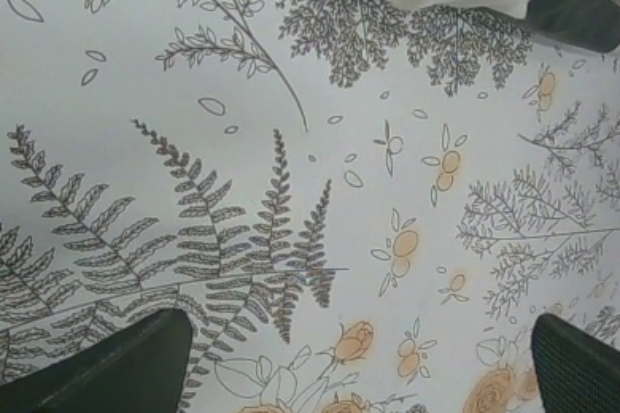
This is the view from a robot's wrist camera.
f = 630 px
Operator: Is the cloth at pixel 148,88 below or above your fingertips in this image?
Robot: Above.
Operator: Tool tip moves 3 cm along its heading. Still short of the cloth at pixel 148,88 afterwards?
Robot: Yes.
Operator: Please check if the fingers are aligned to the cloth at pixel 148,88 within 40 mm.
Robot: No.
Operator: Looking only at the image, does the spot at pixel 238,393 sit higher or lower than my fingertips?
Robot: Lower.
